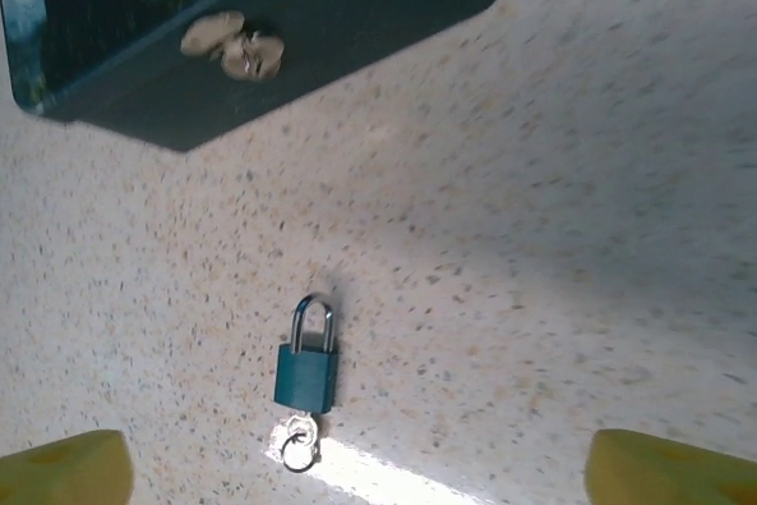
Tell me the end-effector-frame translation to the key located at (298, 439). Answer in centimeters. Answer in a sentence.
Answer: Using the gripper's own axes, the move from the fingertips to the key located at (298, 439) is 2.4 cm to the left, 8.3 cm down and 8.8 cm forward.
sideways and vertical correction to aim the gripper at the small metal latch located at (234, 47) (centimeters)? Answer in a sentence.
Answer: Shift 4.1 cm to the left and 6.5 cm up.
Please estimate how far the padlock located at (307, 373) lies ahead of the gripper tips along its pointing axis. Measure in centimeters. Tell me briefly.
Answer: 9.1 cm or so.
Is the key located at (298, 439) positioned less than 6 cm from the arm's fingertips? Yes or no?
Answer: no
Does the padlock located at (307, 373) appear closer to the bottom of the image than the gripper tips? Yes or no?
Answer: No.
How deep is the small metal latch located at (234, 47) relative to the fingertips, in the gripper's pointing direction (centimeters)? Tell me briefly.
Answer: 11.3 cm more.
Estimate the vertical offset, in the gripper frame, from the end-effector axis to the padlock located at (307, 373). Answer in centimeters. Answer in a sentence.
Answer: In the tool frame, the vertical correction needed to align with the padlock located at (307, 373) is 5.2 cm down.
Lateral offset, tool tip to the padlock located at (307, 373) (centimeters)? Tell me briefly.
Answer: About 1.9 cm to the left.
